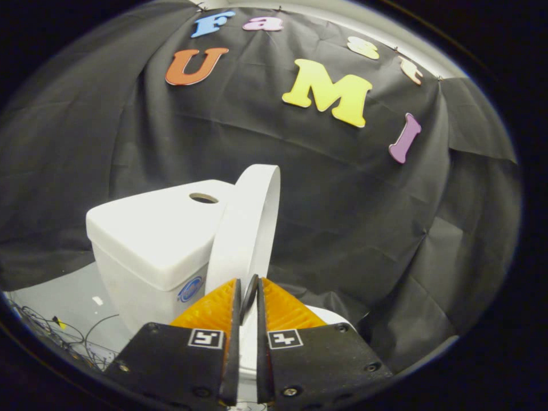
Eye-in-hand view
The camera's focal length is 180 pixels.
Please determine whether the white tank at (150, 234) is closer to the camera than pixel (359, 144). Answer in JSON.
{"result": true}
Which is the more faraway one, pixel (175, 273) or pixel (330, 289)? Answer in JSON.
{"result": "pixel (330, 289)"}
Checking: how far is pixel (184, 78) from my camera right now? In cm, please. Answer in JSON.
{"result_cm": 65.6}
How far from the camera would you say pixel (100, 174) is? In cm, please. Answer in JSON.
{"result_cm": 68.8}
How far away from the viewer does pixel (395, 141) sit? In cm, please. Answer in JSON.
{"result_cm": 73.7}
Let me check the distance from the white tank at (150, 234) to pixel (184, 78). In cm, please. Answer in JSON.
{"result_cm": 103.2}
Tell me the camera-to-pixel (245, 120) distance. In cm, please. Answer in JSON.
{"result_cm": 79.6}
